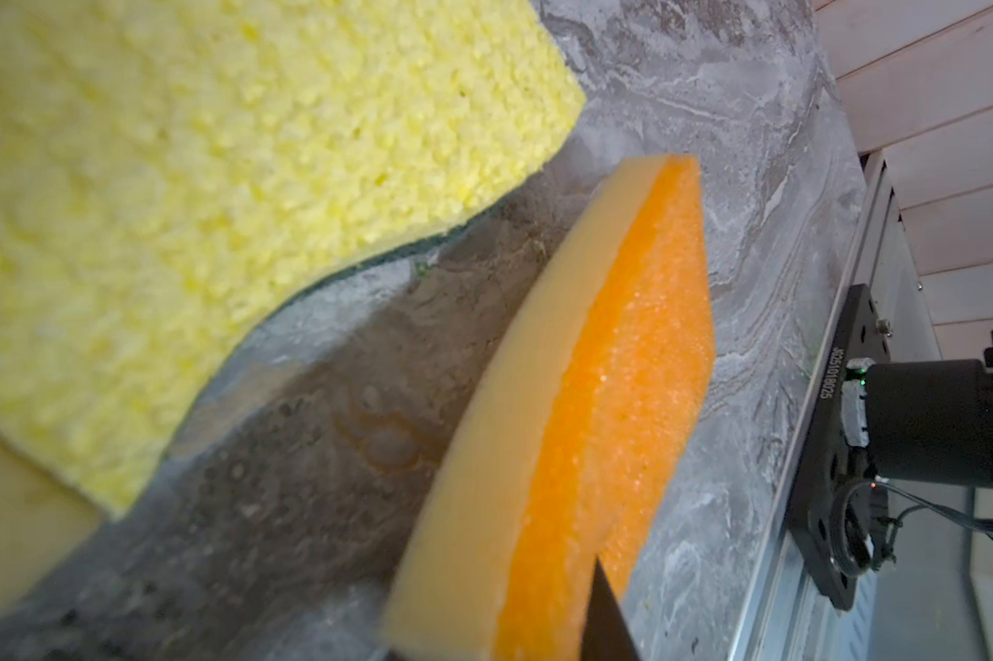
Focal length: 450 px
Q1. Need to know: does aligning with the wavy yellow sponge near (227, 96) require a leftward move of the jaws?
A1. Yes

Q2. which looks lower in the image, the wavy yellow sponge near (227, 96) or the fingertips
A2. The fingertips

